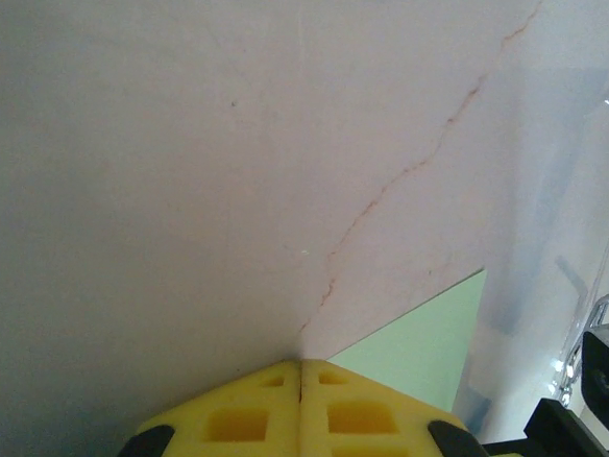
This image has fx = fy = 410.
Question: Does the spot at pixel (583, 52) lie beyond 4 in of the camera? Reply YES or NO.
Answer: YES

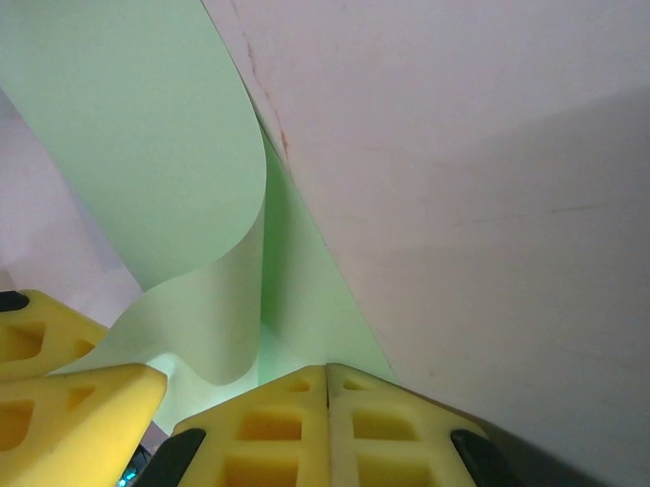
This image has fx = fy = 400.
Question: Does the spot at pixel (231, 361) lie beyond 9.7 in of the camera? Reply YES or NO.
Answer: NO

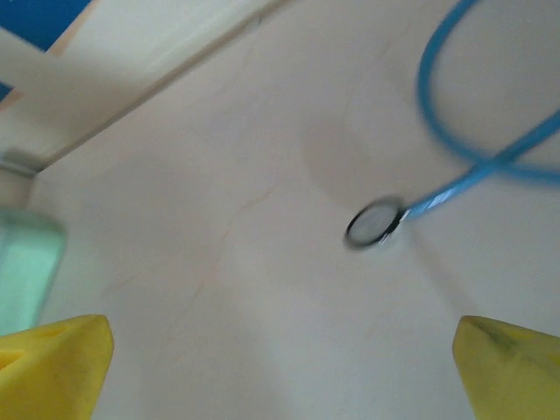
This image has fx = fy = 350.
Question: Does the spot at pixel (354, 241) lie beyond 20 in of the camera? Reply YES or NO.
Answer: NO

